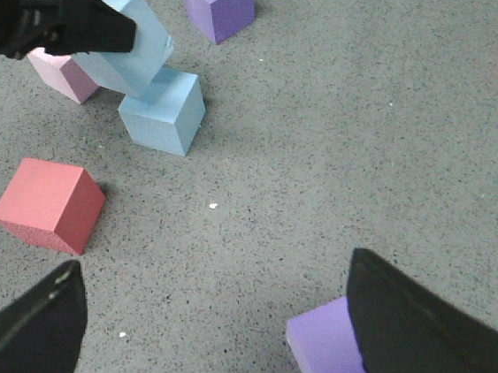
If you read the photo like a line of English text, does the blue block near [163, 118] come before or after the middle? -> before
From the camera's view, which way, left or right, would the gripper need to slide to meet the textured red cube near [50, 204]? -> left
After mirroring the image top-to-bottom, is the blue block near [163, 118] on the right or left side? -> left
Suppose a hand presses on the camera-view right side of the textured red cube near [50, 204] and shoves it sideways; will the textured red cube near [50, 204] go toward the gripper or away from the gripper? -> away from the gripper
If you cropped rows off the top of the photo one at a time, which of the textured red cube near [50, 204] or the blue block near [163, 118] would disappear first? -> the blue block
